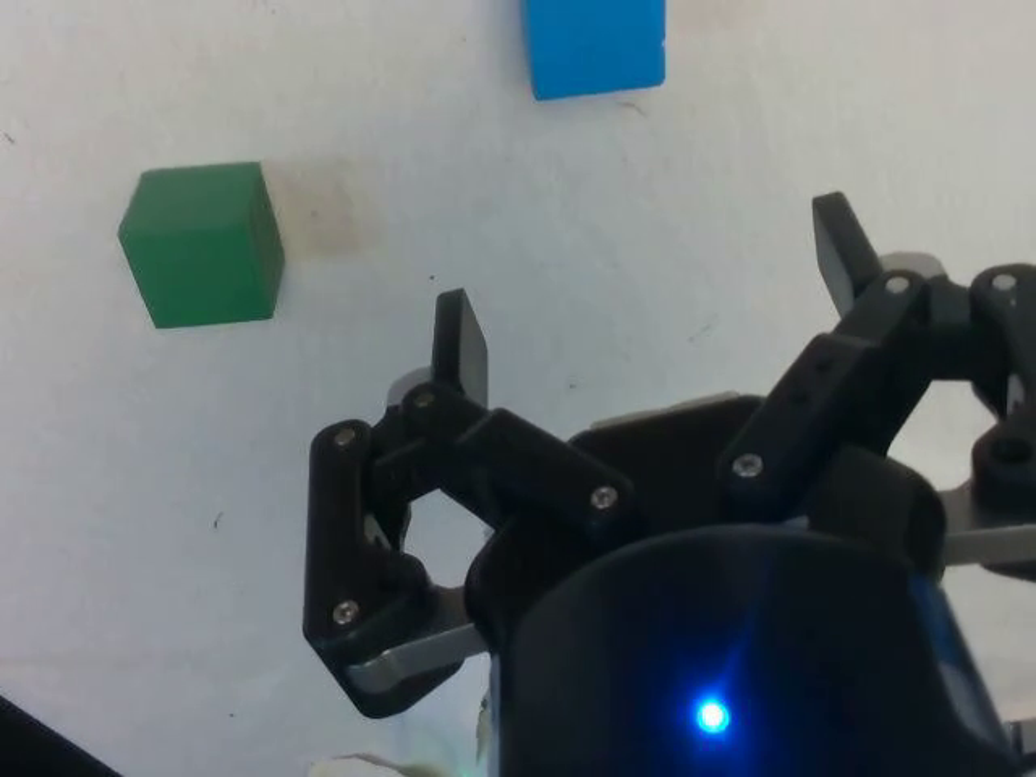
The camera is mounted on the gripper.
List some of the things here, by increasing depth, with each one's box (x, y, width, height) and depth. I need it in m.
- blue cube: [523, 0, 142, 100], 0.351 m
- green cube: [120, 163, 163, 166], 0.395 m

